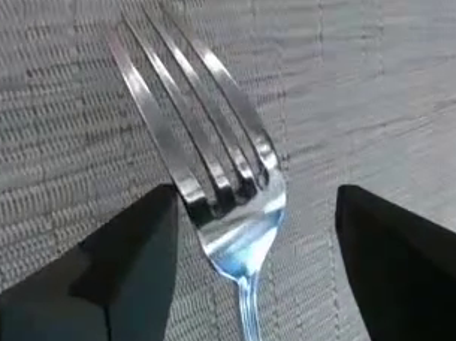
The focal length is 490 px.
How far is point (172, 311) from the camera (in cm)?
13.9
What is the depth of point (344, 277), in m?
0.190
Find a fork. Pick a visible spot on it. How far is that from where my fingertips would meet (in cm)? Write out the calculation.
Where the fingertips would meet: at (265, 210), depth ≈ 11.0 cm
Fork: at (235, 217), depth ≈ 10.9 cm
Forward = object depth − fingertip depth = 10.9 − 11.0 = -0.1 cm
Right of the fingertips ≈ -0.7 cm
Down from the fingertips ≈ 0.2 cm
Total distance = √(forward² + right² + down²) = √((-0.1)² + (-0.7)² + 0.2²) = 0.7 cm
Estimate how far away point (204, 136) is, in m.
0.109
